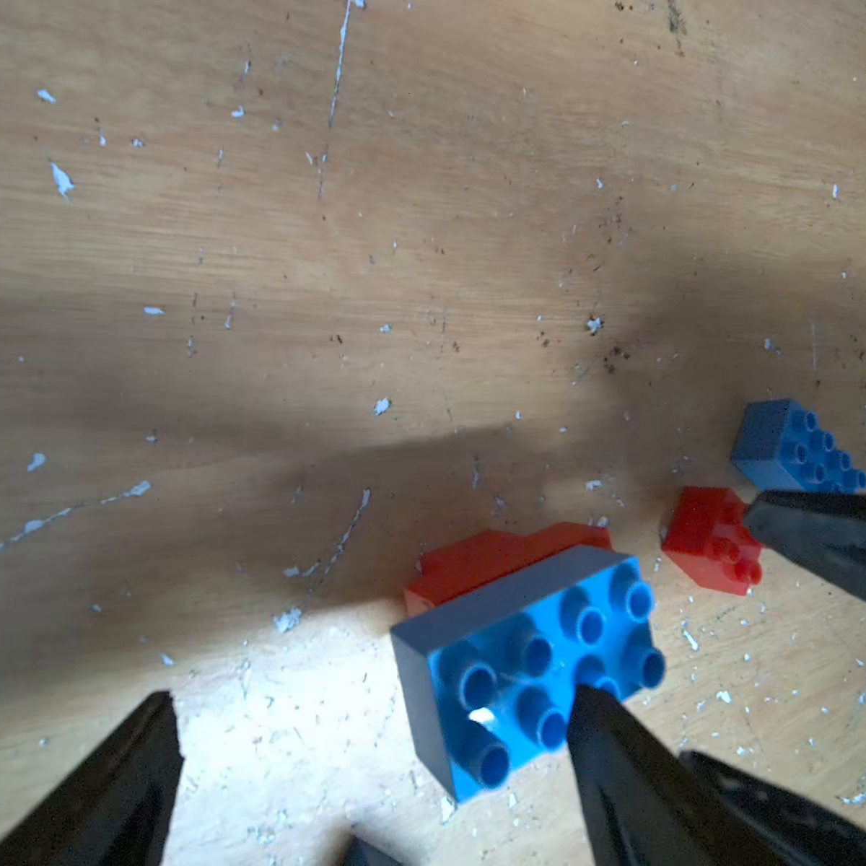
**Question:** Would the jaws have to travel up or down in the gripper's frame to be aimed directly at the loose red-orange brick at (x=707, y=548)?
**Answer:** Down

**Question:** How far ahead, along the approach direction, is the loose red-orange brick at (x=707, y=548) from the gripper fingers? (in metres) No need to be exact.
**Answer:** About 0.09 m

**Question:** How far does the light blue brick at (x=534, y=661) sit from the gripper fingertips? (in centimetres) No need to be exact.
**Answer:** About 4 cm

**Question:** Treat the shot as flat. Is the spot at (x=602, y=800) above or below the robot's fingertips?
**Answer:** Below

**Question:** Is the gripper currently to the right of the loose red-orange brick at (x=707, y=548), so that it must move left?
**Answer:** No

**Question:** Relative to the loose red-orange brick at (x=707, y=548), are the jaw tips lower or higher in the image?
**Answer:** Lower

